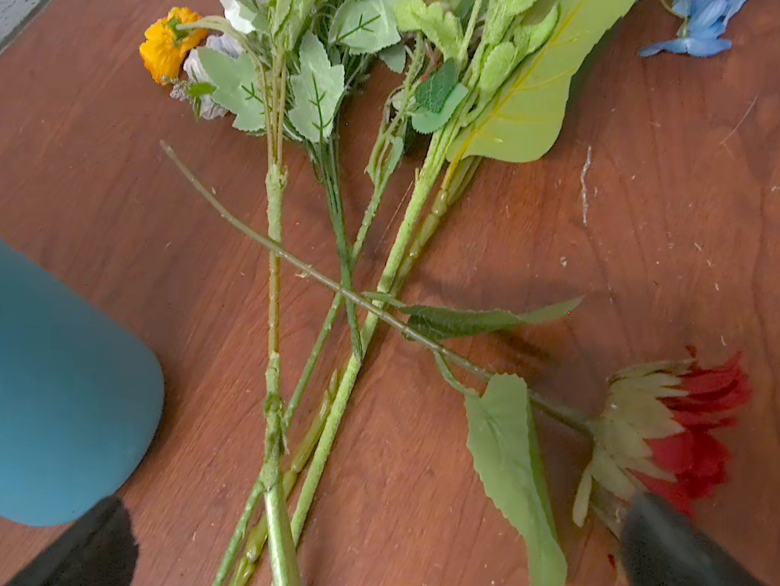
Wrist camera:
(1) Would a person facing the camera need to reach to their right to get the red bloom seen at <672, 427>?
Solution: no
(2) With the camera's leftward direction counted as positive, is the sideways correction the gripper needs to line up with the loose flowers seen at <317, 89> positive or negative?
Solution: positive
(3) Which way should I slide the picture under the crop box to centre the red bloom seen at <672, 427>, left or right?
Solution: left
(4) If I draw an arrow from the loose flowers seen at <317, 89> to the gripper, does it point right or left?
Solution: right
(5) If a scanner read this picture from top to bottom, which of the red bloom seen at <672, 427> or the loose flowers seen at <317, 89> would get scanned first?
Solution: the loose flowers
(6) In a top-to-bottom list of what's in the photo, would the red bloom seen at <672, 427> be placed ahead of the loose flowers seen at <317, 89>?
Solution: no
